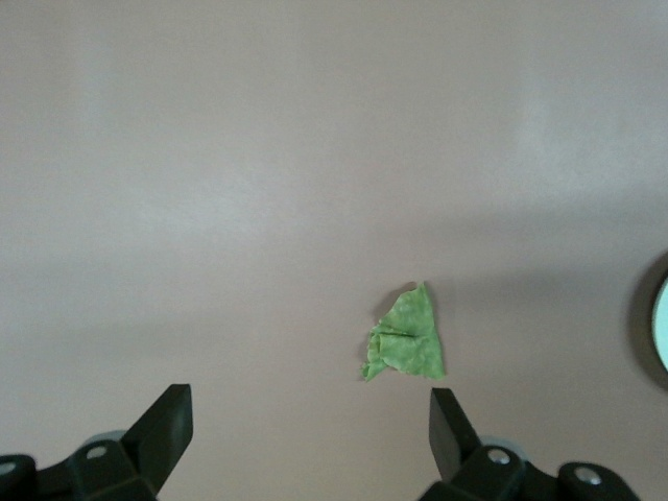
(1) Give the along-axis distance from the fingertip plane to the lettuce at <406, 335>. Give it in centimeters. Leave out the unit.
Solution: 28.8
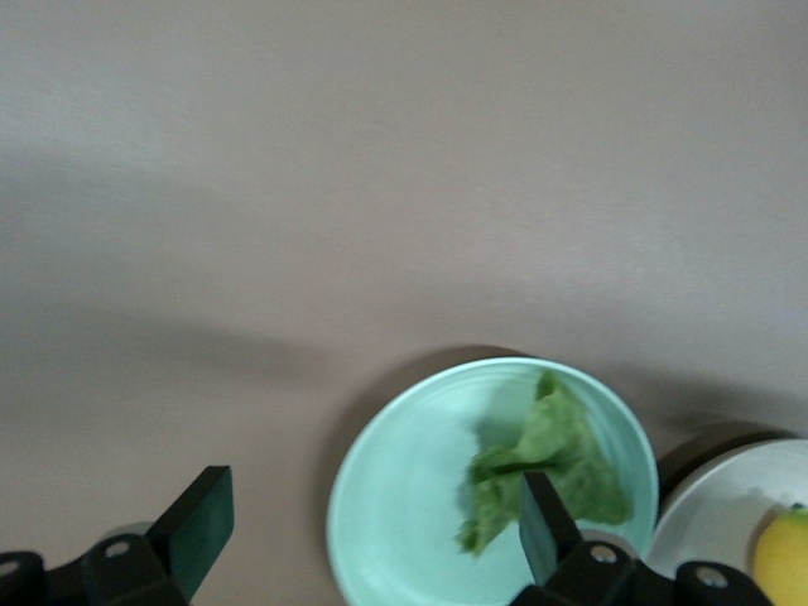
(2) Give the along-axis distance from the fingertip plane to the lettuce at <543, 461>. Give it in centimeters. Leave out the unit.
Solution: 11.8
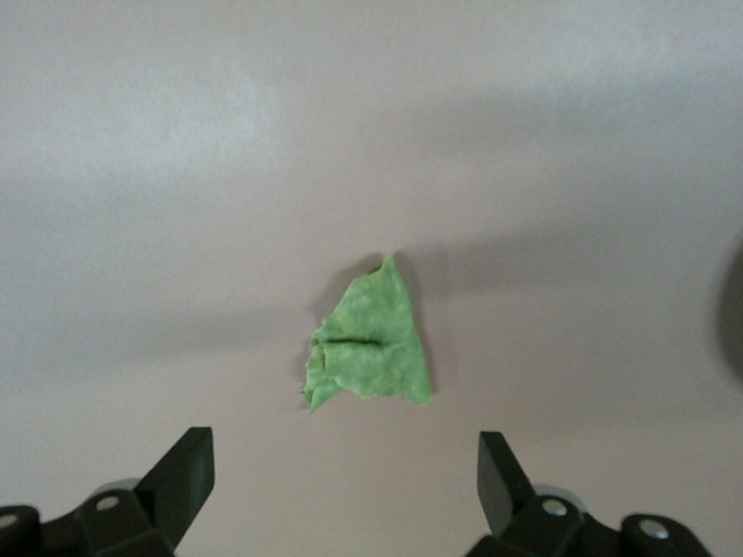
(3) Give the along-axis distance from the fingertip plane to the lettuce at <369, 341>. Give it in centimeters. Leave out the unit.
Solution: 14.4
